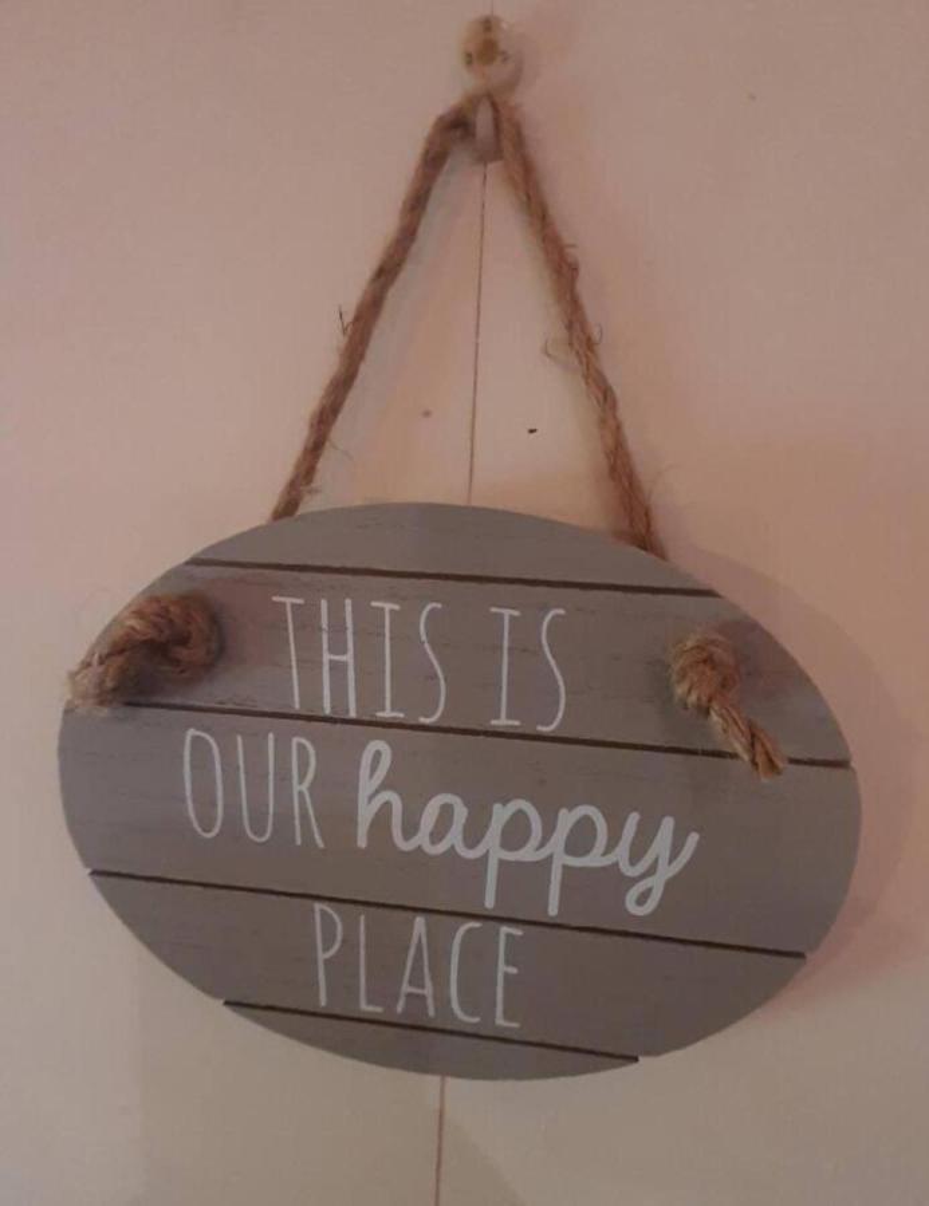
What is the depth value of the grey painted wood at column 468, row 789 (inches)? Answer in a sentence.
The image puts the grey painted wood at column 468, row 789 at a depth of 18.2 inches.
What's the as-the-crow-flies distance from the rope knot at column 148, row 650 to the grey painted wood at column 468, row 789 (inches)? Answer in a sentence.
The vector from the rope knot at column 148, row 650 to the grey painted wood at column 468, row 789 has a length of 4.3 inches.
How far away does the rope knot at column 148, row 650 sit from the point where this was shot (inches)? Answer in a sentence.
The camera sees the rope knot at column 148, row 650 at a depth of 18.1 inches.
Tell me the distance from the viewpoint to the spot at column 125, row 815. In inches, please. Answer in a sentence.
The spot at column 125, row 815 appears at a camera distance of 19.2 inches.
